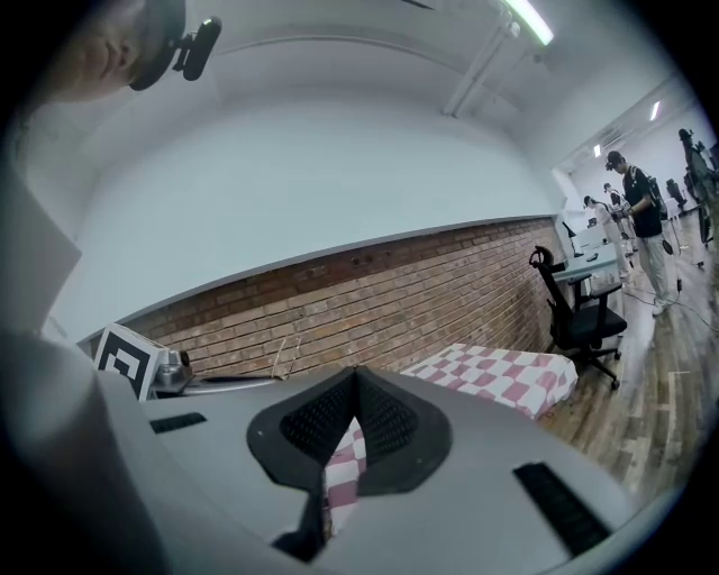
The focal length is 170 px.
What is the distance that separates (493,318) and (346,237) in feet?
3.702

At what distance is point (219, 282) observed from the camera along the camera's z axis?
629 millimetres

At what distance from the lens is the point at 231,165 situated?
2.292ft

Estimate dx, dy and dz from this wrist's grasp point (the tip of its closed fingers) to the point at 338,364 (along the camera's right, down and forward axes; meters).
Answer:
(-0.099, 0.329, 0.660)

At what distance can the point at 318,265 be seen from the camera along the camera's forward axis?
0.840 metres

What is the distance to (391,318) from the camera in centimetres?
86.2

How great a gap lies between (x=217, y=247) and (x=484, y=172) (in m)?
1.989

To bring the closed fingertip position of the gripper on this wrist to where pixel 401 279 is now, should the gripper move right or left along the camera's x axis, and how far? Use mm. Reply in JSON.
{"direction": "right", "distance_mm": 231}

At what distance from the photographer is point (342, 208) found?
0.774 metres

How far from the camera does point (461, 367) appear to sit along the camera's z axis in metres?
0.625

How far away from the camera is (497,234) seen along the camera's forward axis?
1188mm

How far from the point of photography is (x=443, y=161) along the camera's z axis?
1022mm

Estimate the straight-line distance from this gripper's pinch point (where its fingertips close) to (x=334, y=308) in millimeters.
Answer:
723

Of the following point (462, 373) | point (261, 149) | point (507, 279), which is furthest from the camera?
point (507, 279)

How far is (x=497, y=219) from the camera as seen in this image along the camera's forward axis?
1054 millimetres

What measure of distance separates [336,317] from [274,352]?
0.341 m

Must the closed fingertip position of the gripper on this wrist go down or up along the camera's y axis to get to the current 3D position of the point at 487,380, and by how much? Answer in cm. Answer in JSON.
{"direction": "down", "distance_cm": 28.2}

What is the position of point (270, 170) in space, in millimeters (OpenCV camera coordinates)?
(-481, -610, 738)

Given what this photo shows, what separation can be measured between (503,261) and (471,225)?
1.594ft

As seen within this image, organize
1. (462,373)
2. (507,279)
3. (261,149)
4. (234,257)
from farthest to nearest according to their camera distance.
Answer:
(507,279) → (261,149) → (234,257) → (462,373)

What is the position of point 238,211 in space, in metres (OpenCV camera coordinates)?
(-0.580, -0.349, 0.670)

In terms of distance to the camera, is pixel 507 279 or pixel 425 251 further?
pixel 507 279

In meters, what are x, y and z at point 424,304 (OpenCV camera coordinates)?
(0.354, 0.113, 0.915)

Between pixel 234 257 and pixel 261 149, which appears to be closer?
pixel 234 257

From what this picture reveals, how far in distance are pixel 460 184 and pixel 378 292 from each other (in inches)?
38.47

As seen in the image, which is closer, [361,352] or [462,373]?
[462,373]

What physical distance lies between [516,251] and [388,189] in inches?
52.61
